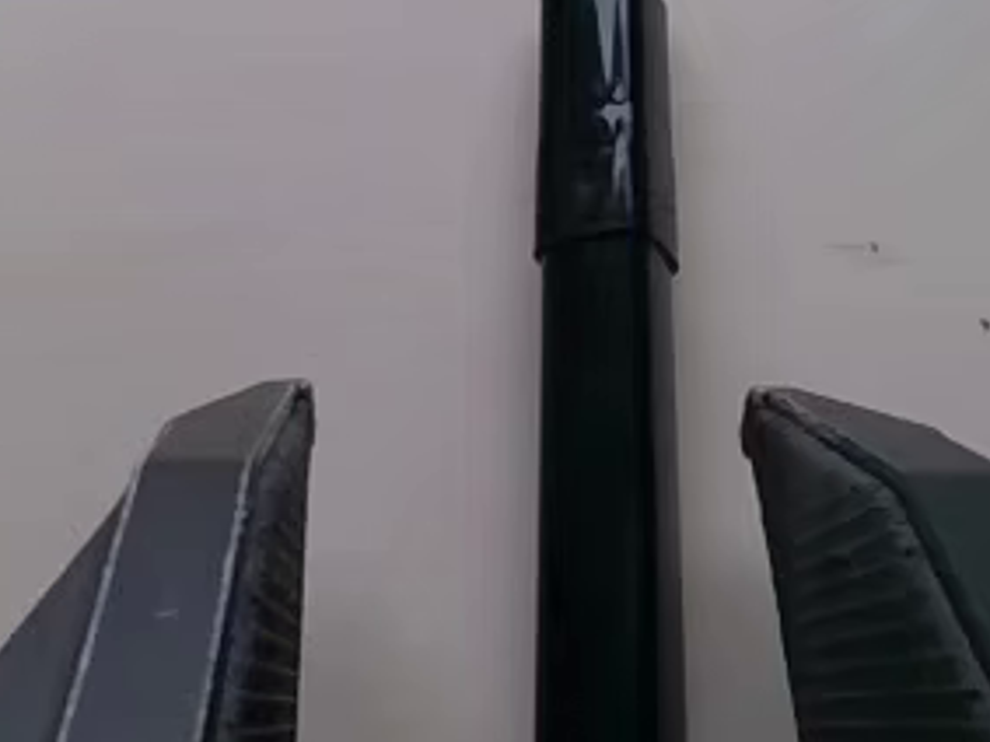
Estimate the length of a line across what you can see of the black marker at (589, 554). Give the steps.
Real size: about 1.0 cm
Endpoints: (540, 554), (676, 554)
Size in pixels = 676 - 540 = 136 px
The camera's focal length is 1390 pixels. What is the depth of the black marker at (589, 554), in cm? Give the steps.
Depth = focal length * real size / size in pixels = 1390 * 1.0 / 136 = 10.2 cm
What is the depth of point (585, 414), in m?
0.108
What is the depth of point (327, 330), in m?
0.125
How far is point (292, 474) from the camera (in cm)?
9.4
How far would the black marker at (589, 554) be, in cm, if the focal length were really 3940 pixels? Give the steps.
Depth = focal length * real size / size in pixels = 3940 * 1.0 / 136 = 29.0 cm
